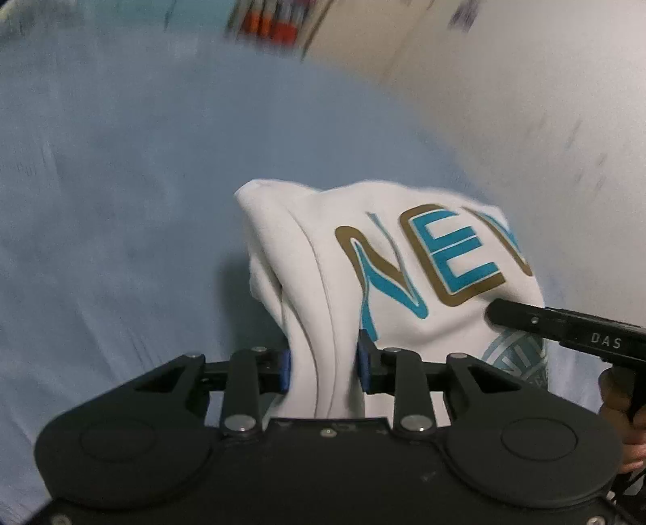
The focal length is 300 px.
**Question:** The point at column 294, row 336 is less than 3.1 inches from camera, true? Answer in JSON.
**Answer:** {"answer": false}

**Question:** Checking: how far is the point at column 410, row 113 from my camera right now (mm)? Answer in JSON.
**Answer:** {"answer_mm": 924}

